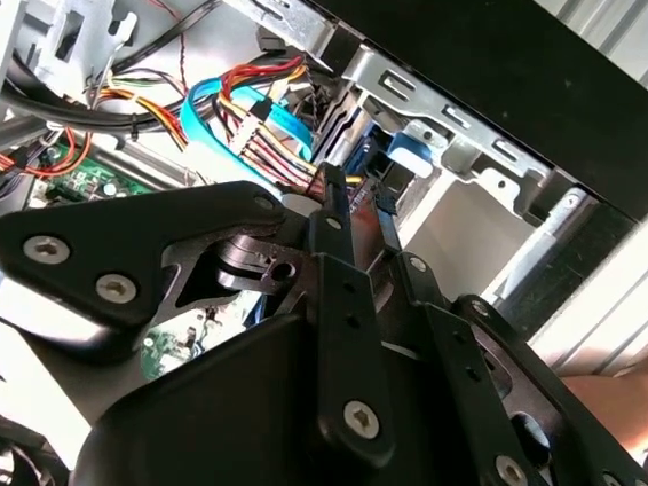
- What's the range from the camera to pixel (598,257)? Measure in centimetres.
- 17.1 centimetres
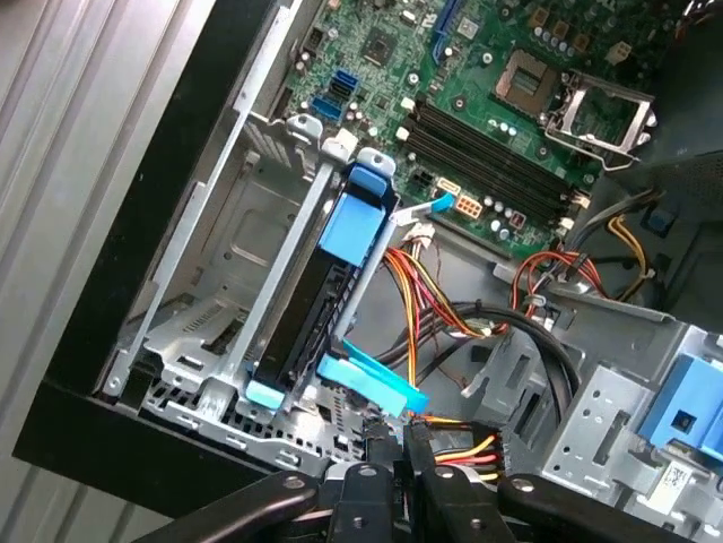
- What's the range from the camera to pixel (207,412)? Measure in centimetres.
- 20.0 centimetres
